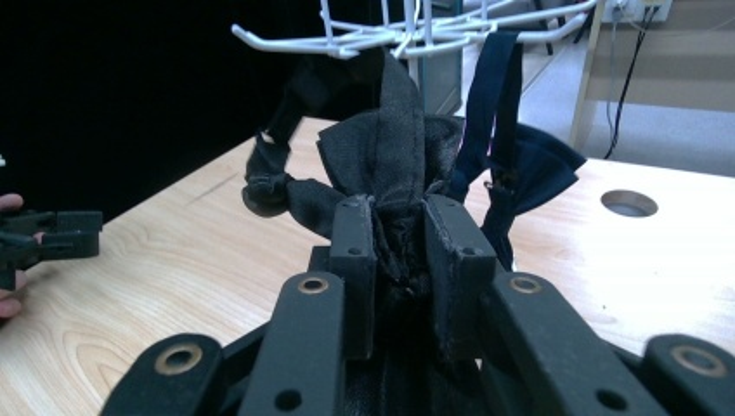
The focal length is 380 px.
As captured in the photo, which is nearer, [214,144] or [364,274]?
[364,274]

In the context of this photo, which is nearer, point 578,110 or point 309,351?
point 309,351

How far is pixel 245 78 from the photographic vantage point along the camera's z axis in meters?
1.336

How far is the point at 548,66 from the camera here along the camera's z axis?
2.680 m

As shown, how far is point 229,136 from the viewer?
1.327 metres

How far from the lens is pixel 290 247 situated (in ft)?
1.295

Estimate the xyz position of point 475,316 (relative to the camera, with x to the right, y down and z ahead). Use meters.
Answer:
(0.023, 0.023, 0.078)

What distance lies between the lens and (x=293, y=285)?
71mm

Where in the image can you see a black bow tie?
(382,165)

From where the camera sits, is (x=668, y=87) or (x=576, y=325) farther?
(x=668, y=87)

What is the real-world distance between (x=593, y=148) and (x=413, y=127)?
1.731m

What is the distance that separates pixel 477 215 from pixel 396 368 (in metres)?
0.323

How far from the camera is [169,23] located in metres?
1.065

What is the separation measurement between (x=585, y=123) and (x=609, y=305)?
1405mm

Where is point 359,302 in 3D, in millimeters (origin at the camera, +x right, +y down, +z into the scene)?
(-1, 19, 77)

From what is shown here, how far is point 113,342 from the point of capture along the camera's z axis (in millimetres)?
322

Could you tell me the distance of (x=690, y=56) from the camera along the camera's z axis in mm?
1134

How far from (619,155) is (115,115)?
1869 millimetres
